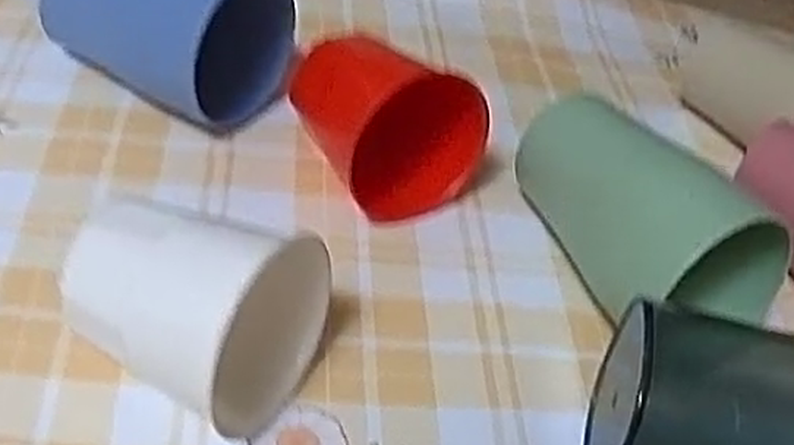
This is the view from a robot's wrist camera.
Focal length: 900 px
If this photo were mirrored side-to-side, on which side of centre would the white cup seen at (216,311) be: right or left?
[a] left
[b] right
b
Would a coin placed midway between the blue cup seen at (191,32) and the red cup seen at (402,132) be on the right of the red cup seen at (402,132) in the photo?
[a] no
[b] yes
a
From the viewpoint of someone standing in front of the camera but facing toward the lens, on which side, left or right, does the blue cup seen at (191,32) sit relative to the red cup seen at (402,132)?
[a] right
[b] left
a
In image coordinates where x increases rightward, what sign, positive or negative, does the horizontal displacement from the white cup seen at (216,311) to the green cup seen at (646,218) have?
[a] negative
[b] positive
b
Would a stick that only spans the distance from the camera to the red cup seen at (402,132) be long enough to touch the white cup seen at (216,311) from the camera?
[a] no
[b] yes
b
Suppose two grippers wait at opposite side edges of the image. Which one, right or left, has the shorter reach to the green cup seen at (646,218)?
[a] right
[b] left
a
